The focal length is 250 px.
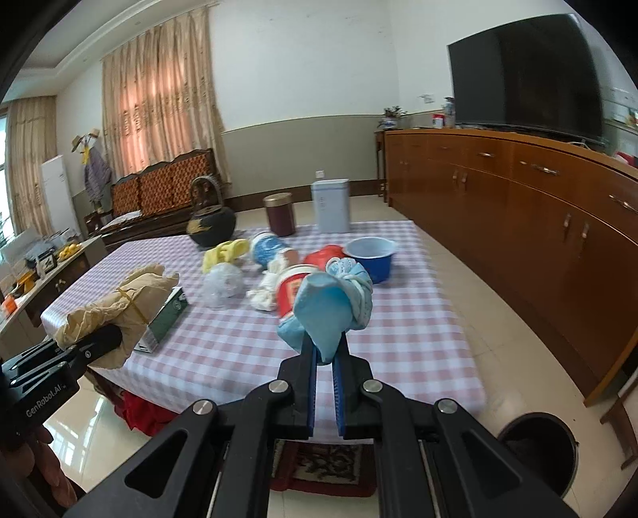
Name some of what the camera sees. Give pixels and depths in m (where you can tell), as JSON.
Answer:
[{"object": "crumpled blue face mask", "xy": [333, 307], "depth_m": 0.102}, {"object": "wooden sideboard", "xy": [538, 207]}, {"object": "black trash bin", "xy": [538, 450]}]

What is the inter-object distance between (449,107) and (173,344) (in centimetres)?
206.4

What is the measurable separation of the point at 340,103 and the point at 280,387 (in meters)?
2.83

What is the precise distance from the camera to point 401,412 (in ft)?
0.21

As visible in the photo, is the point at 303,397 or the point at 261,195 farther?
the point at 261,195

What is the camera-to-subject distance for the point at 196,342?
30.1cm

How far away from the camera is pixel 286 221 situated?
58.5cm

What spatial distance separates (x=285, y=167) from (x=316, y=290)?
106.66 inches

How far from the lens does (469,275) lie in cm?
115.2

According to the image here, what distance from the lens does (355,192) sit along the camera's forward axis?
8.852 ft

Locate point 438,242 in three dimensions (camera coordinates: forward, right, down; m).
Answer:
(1.511, 0.781, -0.221)

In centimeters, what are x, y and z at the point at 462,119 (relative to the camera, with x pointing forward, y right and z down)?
(119.9, 94.9, -105.6)

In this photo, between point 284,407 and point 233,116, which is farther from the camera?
point 233,116

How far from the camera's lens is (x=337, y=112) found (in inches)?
87.45

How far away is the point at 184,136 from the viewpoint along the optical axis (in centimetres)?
211.2

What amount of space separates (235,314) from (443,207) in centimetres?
143.0

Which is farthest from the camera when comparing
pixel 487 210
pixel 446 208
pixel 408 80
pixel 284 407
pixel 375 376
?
pixel 408 80

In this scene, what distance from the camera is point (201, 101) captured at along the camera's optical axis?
193.8 cm
